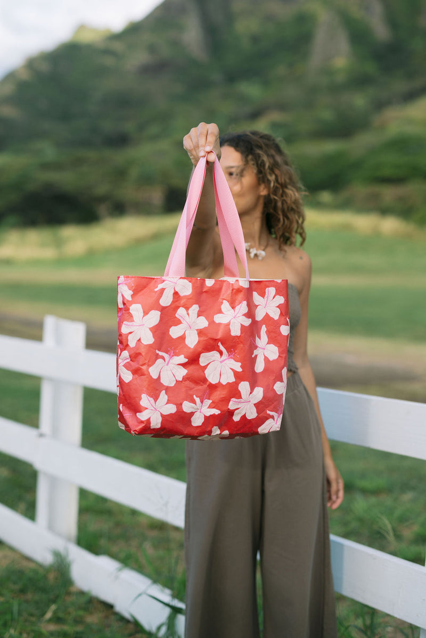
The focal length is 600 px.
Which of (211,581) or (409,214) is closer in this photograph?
(211,581)

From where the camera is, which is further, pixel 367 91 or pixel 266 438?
pixel 367 91

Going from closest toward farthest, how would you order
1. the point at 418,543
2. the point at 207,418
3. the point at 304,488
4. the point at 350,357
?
the point at 207,418, the point at 304,488, the point at 418,543, the point at 350,357

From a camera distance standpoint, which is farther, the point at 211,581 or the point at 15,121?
the point at 15,121

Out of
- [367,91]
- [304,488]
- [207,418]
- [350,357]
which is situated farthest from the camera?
[367,91]

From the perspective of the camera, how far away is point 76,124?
10273 millimetres

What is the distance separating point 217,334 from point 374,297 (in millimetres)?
7816

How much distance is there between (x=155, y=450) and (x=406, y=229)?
217 inches

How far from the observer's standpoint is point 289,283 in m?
1.67

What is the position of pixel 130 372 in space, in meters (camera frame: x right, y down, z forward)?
(-0.17, 0.11, 1.24)

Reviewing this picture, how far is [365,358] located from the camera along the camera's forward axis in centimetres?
776

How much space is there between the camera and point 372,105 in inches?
369

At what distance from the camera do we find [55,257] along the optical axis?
9.97 metres

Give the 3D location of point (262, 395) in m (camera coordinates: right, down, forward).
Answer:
(0.11, 0.16, 1.28)

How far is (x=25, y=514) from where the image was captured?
3537 mm

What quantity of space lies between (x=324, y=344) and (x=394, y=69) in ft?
14.9

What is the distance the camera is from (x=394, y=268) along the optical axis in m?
8.73

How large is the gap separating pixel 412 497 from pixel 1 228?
799 cm

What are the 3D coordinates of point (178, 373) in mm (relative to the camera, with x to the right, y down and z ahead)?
(-71, 111, 1226)

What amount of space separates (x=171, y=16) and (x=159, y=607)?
10.6 meters

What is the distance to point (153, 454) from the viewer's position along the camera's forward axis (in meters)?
5.00

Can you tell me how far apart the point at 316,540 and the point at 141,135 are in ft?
30.8

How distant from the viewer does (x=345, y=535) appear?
129 inches
